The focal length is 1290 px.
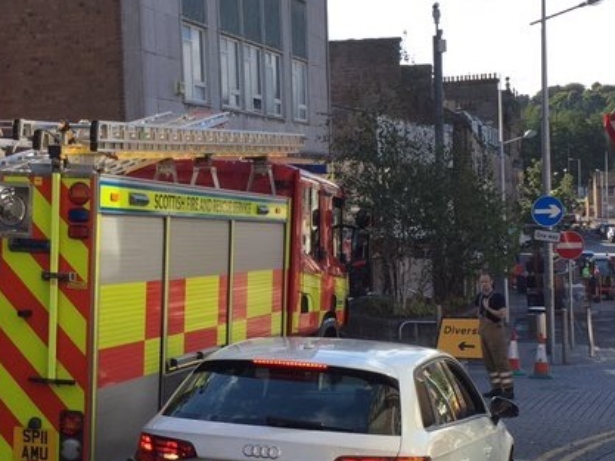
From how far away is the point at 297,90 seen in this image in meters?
34.5

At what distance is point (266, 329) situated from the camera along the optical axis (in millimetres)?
12373

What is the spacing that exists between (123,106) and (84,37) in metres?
1.56

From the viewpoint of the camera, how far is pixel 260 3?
31.7 meters

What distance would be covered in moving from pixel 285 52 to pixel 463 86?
39.6 m

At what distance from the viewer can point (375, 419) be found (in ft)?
23.2

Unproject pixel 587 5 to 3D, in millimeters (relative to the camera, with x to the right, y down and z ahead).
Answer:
(7206, -5802, 34255)

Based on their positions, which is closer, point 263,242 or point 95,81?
point 263,242

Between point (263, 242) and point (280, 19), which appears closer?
point (263, 242)

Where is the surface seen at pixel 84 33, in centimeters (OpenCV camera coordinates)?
(-435, -385, 2516)

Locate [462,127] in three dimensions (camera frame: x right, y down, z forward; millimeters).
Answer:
(5650, -3763, 48088)

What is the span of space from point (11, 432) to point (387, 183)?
21194 millimetres

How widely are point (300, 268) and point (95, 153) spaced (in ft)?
15.4

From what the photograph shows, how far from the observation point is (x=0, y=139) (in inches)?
428

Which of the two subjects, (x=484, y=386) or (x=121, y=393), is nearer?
(x=121, y=393)

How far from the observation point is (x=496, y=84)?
7153cm

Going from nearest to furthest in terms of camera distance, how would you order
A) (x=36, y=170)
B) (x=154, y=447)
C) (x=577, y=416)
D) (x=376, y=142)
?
(x=154, y=447) → (x=36, y=170) → (x=577, y=416) → (x=376, y=142)

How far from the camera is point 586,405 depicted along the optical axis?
18105 millimetres

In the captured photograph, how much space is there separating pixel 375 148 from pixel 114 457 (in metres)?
21.2

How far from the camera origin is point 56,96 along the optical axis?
2546 centimetres

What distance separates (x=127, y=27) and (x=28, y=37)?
2.15 metres

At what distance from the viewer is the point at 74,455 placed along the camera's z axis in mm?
8169

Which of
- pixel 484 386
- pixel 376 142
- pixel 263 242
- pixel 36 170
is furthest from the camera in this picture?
pixel 376 142
